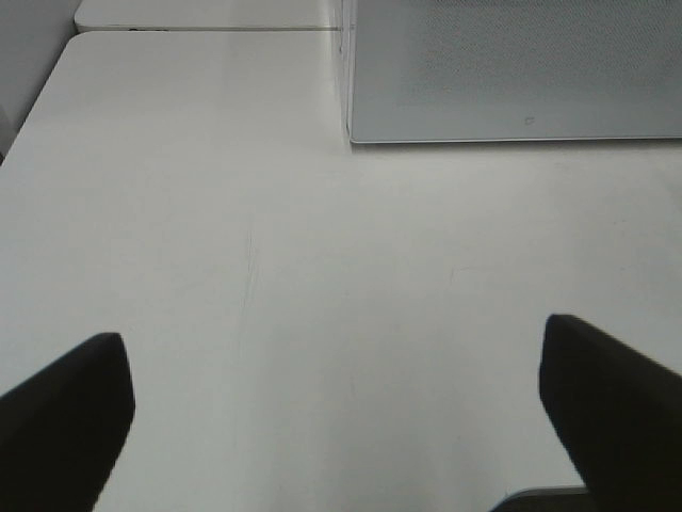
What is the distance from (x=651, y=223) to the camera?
1.594ft

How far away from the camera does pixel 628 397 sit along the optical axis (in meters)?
0.09

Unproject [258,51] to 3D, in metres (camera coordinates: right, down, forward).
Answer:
(-0.102, -0.229, 0.668)

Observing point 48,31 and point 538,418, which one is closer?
point 538,418

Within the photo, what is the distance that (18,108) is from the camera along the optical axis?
1.878ft

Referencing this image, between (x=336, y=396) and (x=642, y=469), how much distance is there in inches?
11.98

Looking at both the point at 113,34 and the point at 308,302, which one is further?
the point at 113,34

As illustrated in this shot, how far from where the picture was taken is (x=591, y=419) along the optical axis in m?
0.10

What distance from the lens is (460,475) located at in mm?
344

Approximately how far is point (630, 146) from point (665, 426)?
1.807ft

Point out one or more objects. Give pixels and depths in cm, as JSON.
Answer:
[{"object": "table", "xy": [214, 268], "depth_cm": 44.8}]

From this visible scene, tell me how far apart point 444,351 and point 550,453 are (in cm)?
9.5

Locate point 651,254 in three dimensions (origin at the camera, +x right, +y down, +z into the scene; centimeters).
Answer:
(27.3, 1.9, 46.3)

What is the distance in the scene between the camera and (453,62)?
47.2 cm

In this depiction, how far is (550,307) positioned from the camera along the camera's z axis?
0.43 meters

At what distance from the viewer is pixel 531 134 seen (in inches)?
21.27

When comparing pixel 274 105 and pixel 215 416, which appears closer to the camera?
pixel 215 416

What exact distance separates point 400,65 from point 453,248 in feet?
0.56
